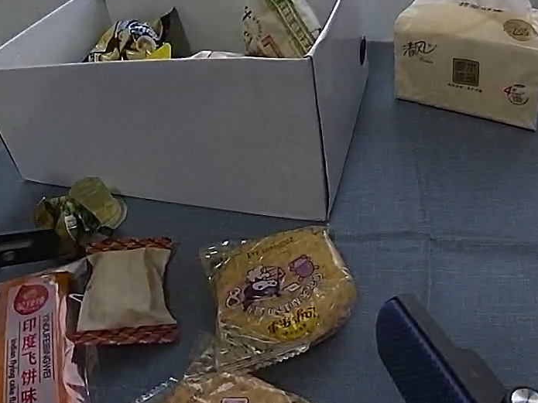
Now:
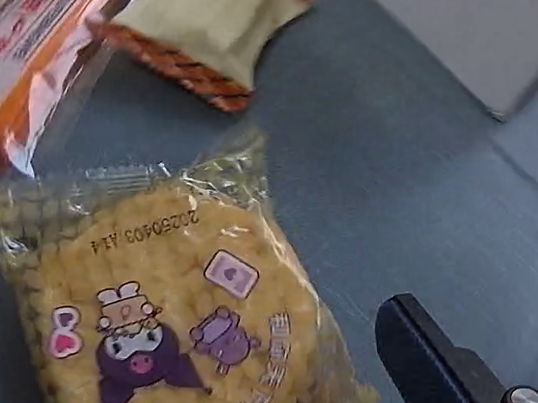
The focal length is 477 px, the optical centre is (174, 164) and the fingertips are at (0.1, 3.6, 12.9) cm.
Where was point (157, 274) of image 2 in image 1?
out of view
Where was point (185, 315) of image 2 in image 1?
out of view
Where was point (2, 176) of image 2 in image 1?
out of view
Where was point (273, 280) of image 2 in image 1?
[257, 397]
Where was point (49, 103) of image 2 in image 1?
[83, 389]
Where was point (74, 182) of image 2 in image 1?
out of view
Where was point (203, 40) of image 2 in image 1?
[134, 313]
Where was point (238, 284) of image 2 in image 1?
out of view
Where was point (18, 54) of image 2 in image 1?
[45, 374]
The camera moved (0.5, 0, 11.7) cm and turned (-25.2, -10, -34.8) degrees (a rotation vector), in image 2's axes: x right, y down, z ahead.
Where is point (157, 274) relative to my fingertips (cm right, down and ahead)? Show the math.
Same point in image 1: out of view, so can't triangulate
Depth ≈ 12.5 cm
Right of the camera = (x - centre x) * depth / focal length = (157 - 174) * 12.5 / 477 = -0.4 cm
Down from the camera = (y - centre y) * depth / focal length = (274 - 164) * 12.5 / 477 = 2.9 cm
From the fingertips = (right, down, depth) - fingertips = (-0.4, 2.9, 12.5) - (0.1, 3.6, 12.9) = (-0.5, -0.7, -0.4) cm
If I closed now, would that point be between the fingertips? yes
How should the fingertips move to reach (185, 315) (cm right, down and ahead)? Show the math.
Same point in image 1: out of view, so can't triangulate
Depth ≈ 11.9 cm
Right of the camera = (x - centre x) * depth / focal length = (185 - 174) * 11.9 / 477 = 0.3 cm
Down from the camera = (y - centre y) * depth / focal length = (315 - 164) * 11.9 / 477 = 3.8 cm
From the fingertips = (right, down, depth) - fingertips = (0.3, 3.8, 11.9) - (0.1, 3.6, 12.9) = (0.2, 0.2, -1.0) cm
If I closed now, would that point be between the fingertips? yes
